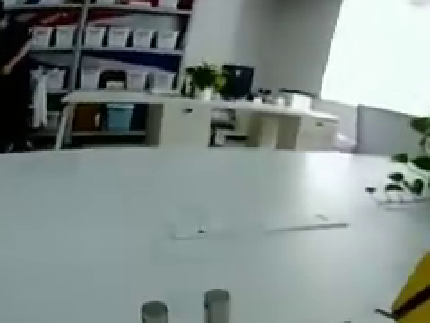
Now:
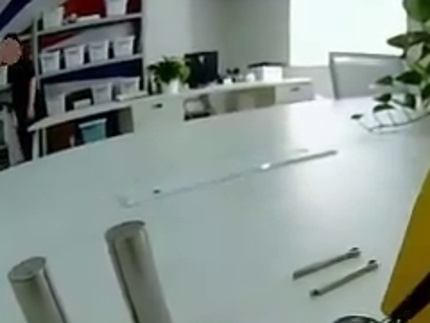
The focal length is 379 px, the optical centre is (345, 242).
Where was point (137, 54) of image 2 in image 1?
[177, 50]
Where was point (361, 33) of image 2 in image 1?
[393, 84]
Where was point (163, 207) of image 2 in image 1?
[208, 248]
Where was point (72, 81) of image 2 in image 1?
[110, 60]
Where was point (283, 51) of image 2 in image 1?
[317, 82]
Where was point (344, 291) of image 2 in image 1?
out of view
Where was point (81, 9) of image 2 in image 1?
out of view
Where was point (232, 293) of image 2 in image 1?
out of view
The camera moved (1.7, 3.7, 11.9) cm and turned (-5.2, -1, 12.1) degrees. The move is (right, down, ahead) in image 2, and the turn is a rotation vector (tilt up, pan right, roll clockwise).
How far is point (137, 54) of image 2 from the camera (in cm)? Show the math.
Match in image 1: (177, 50)
Lens distortion: too large to triangulate
Depth by eye ≈ 396.4 cm
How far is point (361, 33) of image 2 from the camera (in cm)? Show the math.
Match in image 1: (393, 84)
Lens distortion: too large to triangulate
Depth by eye ≈ 329.4 cm
